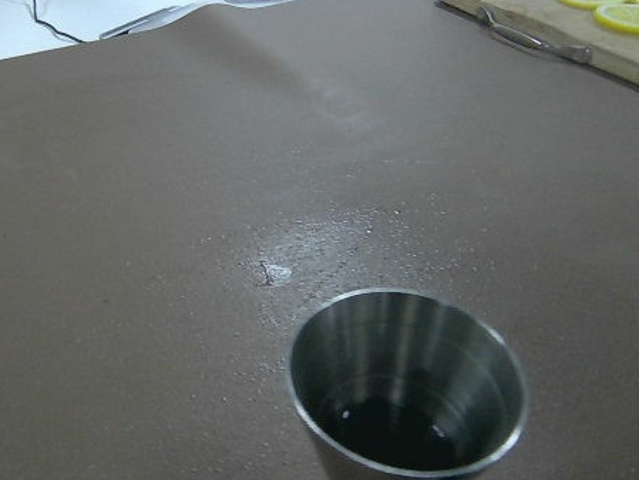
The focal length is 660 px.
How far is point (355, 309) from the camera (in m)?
0.153
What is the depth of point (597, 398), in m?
0.266
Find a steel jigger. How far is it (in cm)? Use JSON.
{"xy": [407, 395], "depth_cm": 15.7}
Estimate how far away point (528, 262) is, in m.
0.334
